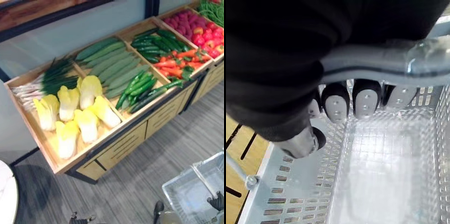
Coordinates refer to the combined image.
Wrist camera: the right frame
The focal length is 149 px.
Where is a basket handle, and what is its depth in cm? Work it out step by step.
Position in the image: (440, 59)
Endpoints: (407, 41), (413, 86)
Span in the image = sqrt((413 - 407)^2 + (86 - 41)^2) = 45 px
Physical span: about 1.9 cm
Distance = focal length * physical span / span in the image = 149 * 1.9 / 45 = 6.3 cm
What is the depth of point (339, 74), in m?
0.072
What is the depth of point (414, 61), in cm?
6.1
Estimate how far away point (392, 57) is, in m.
0.063
